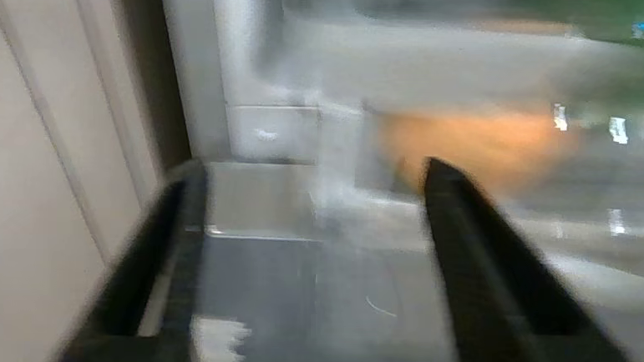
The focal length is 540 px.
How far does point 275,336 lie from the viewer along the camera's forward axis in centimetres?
36.4

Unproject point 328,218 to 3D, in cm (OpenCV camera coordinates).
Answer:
(0.2, 2.1, 30.3)

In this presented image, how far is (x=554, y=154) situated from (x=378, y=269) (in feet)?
0.394

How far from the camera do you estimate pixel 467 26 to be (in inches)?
11.17

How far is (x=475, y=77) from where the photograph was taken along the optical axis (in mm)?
299

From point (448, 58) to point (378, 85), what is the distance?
0.039m

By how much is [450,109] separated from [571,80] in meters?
0.063

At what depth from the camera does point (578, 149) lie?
0.316 meters

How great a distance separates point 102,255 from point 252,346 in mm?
156

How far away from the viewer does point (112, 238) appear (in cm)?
41.5

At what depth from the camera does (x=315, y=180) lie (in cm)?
32.0

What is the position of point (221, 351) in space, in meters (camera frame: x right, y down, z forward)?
(-0.074, 0.124, 0.384)

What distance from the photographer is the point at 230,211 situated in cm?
30.3

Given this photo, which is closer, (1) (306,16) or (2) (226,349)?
(1) (306,16)

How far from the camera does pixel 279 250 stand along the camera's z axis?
0.298 metres
